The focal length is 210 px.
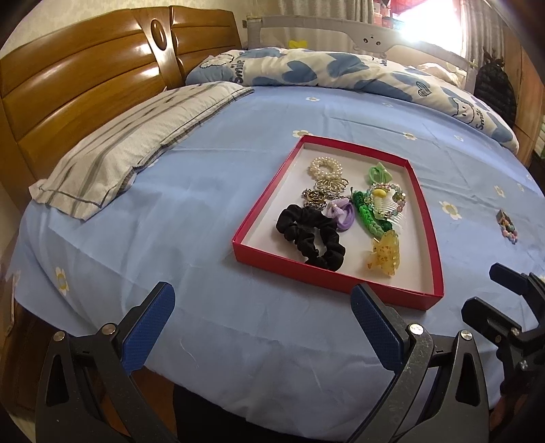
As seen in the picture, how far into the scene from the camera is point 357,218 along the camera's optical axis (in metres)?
0.247

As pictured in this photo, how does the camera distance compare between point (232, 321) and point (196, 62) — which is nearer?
point (232, 321)

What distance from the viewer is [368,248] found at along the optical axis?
21.4 centimetres

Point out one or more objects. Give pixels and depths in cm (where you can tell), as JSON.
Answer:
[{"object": "blue-and-white quilt", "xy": [341, 72], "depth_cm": 69.7}, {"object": "striped pillow", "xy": [136, 143], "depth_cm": 36.3}, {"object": "pearl bracelet", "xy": [325, 168]}, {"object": "wooden headboard", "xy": [85, 85]}, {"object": "black scrunchie", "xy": [310, 239], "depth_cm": 19.1}, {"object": "red tray", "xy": [334, 280], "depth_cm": 16.9}]

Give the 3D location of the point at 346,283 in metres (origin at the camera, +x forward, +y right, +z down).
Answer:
(0.167, 0.072, 0.051)

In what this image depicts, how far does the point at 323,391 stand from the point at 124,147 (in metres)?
0.491

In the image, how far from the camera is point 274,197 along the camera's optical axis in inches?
10.84

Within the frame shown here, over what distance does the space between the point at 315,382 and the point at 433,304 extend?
0.131 metres

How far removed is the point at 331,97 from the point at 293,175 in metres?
0.548

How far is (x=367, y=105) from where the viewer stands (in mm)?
605

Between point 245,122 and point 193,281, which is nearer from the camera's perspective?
point 193,281

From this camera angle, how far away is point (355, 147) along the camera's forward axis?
13.80 inches

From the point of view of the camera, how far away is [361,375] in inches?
4.90

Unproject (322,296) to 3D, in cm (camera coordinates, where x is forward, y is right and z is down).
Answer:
(17.8, 5.3, 6.5)

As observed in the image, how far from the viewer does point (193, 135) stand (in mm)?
460

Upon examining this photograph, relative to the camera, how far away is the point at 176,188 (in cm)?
31.2

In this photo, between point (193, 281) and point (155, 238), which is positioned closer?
point (193, 281)

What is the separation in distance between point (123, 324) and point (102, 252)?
0.715ft
